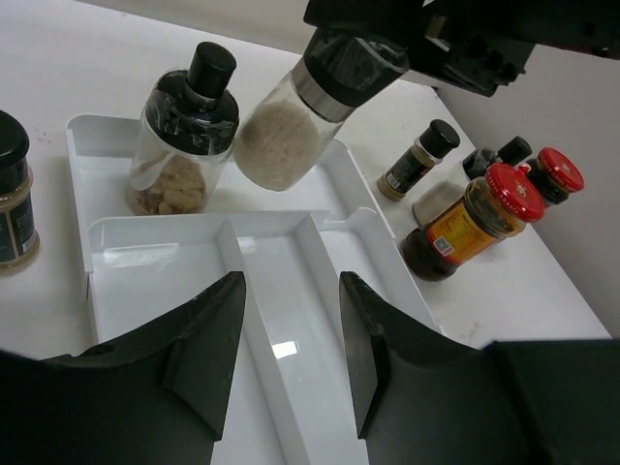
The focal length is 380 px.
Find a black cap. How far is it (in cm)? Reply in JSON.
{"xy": [214, 63], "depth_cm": 21.7}
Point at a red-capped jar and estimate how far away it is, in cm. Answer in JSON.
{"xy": [554, 174], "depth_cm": 43.4}
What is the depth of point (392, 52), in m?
0.204
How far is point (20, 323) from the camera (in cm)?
22.7
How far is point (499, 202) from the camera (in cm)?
33.4
